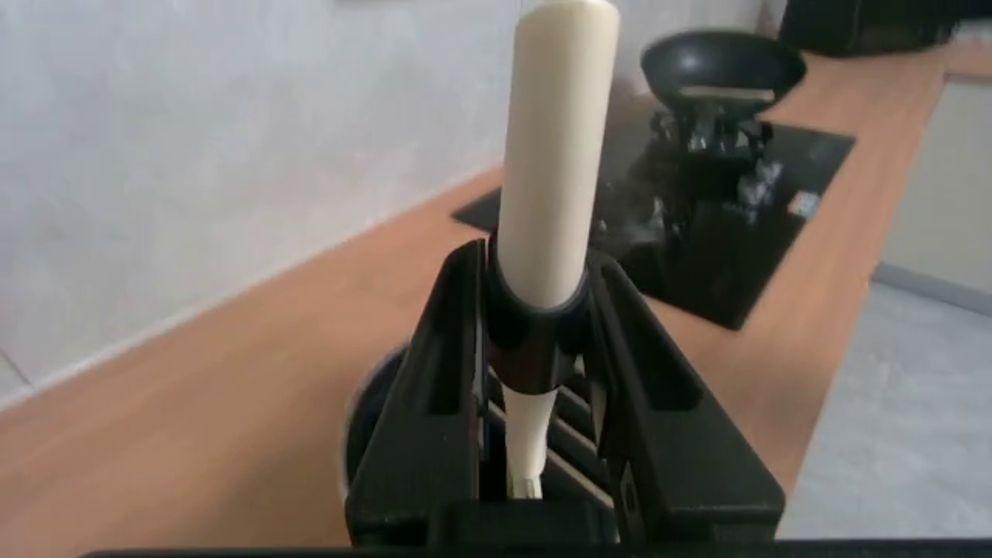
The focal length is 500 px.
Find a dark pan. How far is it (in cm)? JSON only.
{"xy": [721, 70], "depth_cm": 97.2}
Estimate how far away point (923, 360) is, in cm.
159.9
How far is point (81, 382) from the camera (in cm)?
46.1
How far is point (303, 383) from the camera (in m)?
0.463
